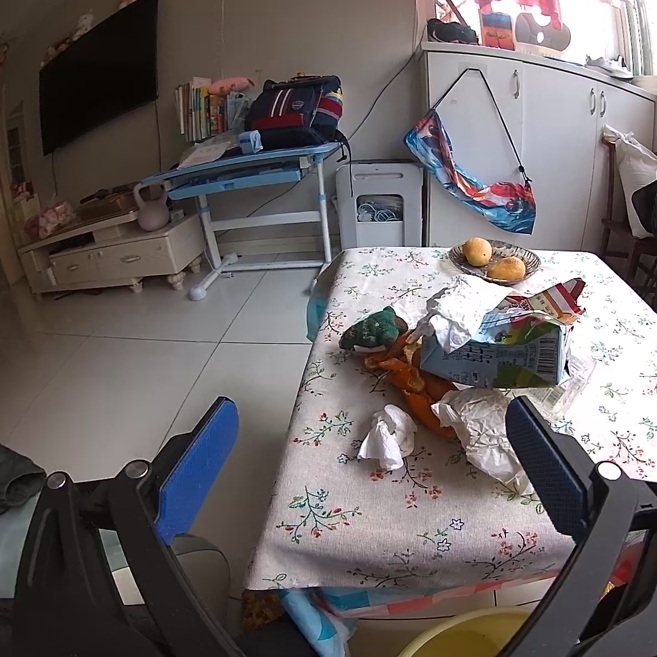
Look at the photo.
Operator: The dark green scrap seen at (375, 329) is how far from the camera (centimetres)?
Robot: 32.5 cm
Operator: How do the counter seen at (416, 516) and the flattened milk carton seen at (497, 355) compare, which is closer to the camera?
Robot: The counter
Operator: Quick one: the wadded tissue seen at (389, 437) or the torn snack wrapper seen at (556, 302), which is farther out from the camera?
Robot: The torn snack wrapper
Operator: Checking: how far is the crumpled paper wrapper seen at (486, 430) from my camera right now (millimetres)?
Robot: 212 mm
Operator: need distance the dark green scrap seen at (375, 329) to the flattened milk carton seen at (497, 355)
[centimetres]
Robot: 12.8 cm
